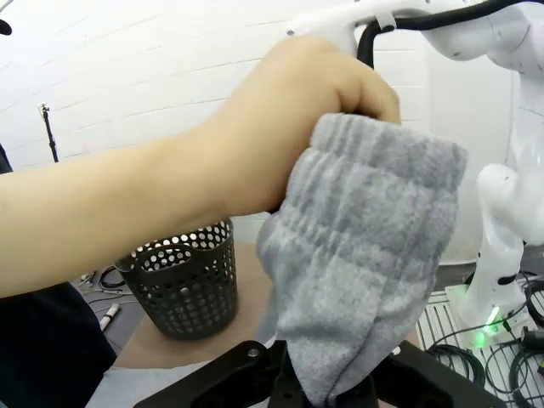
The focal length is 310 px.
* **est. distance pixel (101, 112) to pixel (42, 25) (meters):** 0.94
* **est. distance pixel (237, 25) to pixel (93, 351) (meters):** 1.63
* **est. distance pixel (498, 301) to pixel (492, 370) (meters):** 0.17
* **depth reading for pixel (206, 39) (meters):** 1.52
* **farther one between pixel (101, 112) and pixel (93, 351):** pixel (101, 112)
